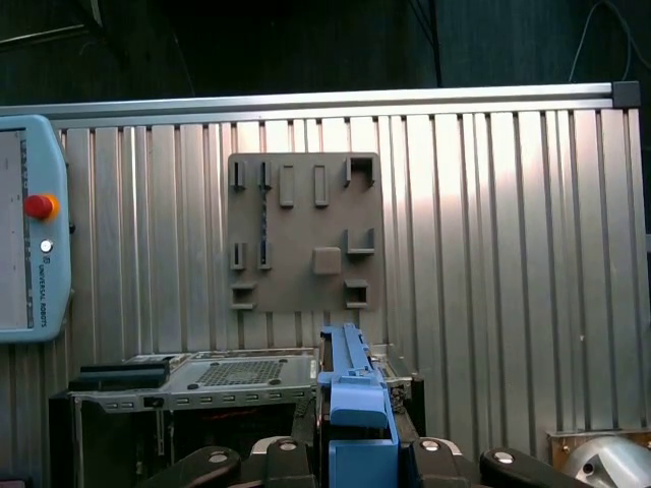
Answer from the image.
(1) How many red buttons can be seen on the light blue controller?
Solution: Just one.
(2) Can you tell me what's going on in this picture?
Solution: A dark gripper holding a blue part is above an open computer case on a ribbed metal surface, with a gray board of slots and holders beyond it and a Universal Robots controller on the left.
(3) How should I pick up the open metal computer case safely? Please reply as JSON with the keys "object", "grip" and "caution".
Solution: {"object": "open metal computer case", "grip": "hold the sturdy outer frame on both sides", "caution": "watch for sharp metal edges and don't pull on anything inside"}
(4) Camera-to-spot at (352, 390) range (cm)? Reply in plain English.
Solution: It's roughly 12.9 centimetres from the lens.
